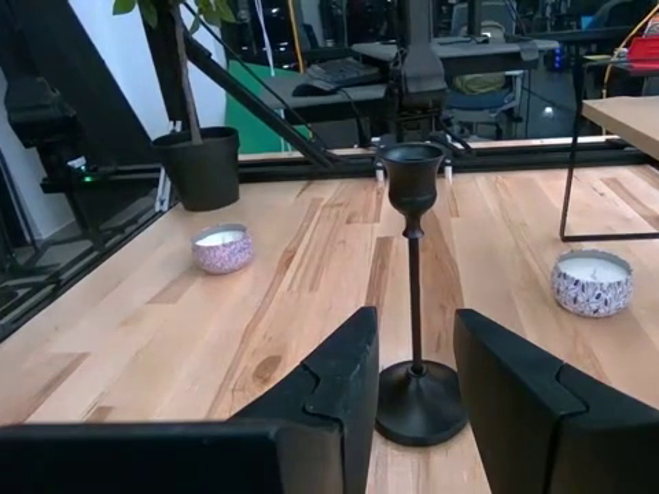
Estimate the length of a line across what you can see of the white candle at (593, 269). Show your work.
Real size: about 4.9 cm
Edges: (562, 269), (625, 269)
Size in pixels = 625 - 562 = 63 px
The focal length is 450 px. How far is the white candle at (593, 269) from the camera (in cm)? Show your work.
Distance from the camera = focal length * real size / size in pixels = 450 * 4.9 / 63 = 35.0 cm
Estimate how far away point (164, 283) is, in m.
0.462
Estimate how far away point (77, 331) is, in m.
0.396
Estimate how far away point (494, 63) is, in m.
1.138
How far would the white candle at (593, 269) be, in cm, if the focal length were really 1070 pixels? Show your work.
Distance from the camera = focal length * real size / size in pixels = 1070 * 4.9 / 63 = 83.2 cm
